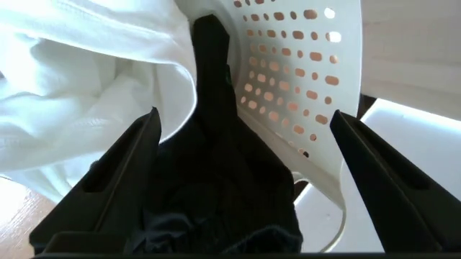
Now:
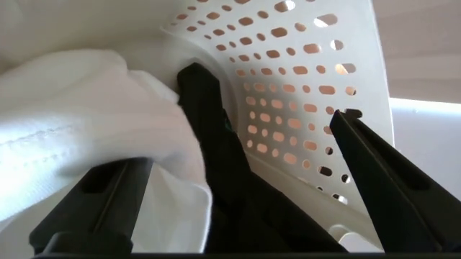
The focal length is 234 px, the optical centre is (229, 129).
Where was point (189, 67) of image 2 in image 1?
[207, 16]
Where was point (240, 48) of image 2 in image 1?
[253, 7]
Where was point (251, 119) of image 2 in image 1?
[250, 78]
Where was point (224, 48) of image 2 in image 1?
[240, 5]
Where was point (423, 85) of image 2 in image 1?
[418, 94]
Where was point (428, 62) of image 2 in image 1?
[426, 71]
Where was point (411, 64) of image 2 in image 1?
[411, 70]
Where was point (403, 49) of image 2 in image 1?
[407, 53]
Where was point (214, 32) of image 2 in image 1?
out of view
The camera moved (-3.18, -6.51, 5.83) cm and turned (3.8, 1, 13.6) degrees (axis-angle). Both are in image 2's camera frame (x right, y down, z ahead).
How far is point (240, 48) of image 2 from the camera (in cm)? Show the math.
In image 1: (253, 7)
Lens distortion: small
With the camera's turn undone = (253, 7) rotated by (-3.8, -1, -13.6) degrees = (222, 24)
Parallax in y = 24 - 48 = -24 px
Pixels from centre = 24 - 129 = -105 px
Depth = (focal length * move down - pixels from centre * move ahead) / parallax = (234 * (-6.51) - (-105) * 5.83) / (-24) = (-1523.34 - (-612.15)) / (-24) = -911.19 / (-24) = 38.0 cm
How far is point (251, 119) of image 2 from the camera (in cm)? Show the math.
In image 1: (250, 78)
Lens distortion: small
With the camera's turn undone = (250, 78) rotated by (-3.8, -1, -13.6) degrees = (235, 91)
Parallax in y = 91 - 119 = -28 px
Pixels from centre = 91 - 129 = -38 px
Depth = (focal length * move down - pixels from centre * move ahead) / parallax = (234 * (-6.51) - (-38) * 5.83) / (-28) = (-1523.34 - (-221.54)) / (-28) = -1301.8 / (-28) = 46.5 cm
